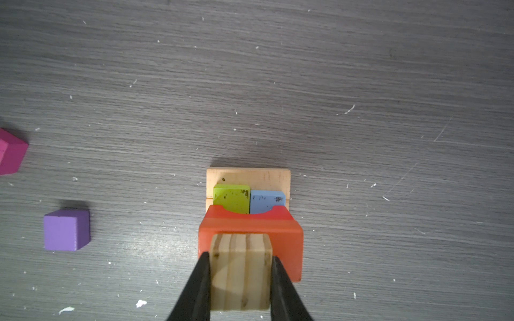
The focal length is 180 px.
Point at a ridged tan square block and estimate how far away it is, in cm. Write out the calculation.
Pixel: (240, 272)
Opposite edges: (210, 272), (271, 272)
Span in the image = 271 - 210 = 61 px
Real span: about 2.7 cm
Depth = focal length * real span / span in the image = 180 * 2.7 / 61 = 8.0 cm
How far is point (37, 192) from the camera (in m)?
0.174
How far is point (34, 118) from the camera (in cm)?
16.7
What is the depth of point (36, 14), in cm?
15.9
